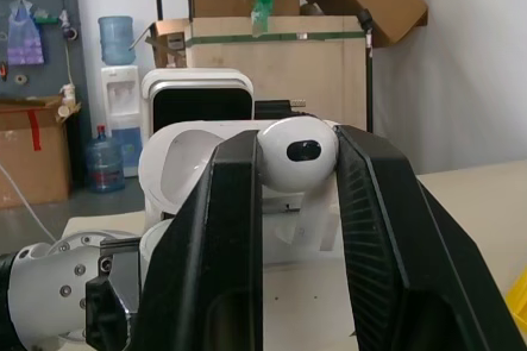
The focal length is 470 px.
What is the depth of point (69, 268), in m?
0.238
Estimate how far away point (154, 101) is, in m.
0.187
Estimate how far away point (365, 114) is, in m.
1.072
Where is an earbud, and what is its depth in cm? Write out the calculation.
Pixel: (299, 145)
Endpoints: (295, 118), (301, 190)
Span in the image = √((301 - 295)² + (190 - 118)²) = 72 px
Real span ≈ 1.5 cm
Depth = focal length × real span / span in the image = 470 × 1.5 / 72 = 9.8 cm
